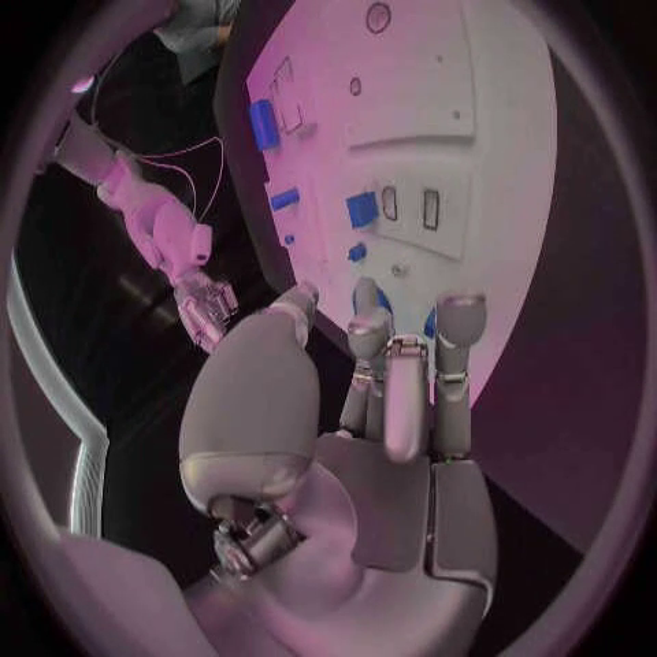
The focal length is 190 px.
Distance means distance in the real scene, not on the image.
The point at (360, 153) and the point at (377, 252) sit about 0.080 m from each other.
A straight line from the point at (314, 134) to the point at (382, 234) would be 0.121 m long.
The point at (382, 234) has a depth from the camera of 0.159 m.
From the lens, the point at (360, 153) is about 0.135 m away.
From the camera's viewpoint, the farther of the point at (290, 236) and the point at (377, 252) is the point at (290, 236).
